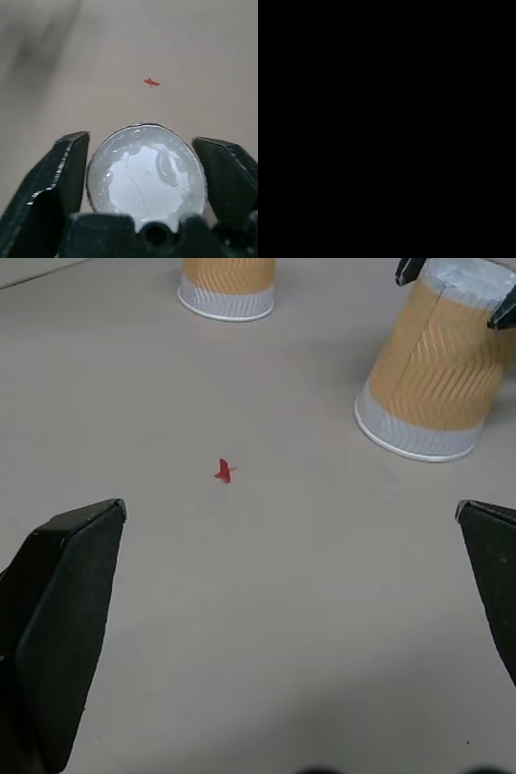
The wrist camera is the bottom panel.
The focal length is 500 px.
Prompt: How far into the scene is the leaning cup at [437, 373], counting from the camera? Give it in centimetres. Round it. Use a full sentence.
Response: Along the camera's viewing axis, the leaning cup at [437, 373] is 23 centimetres out.

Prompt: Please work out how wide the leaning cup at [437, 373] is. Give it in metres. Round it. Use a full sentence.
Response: Side to side, the width of the leaning cup at [437, 373] is about 0.06 metres.

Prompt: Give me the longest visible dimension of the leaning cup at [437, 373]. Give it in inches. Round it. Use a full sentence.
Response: The span of the leaning cup at [437, 373] along its longest direction is 4 inches.

